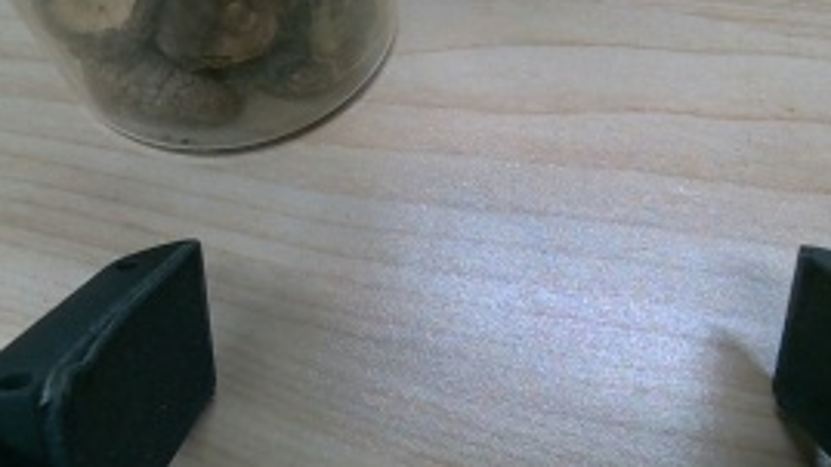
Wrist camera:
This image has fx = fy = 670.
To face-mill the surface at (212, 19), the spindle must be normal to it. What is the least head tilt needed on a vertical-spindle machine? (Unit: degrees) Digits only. 88
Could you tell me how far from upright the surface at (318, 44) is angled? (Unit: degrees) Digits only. 5
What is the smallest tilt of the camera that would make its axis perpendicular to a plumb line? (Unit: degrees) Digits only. 62
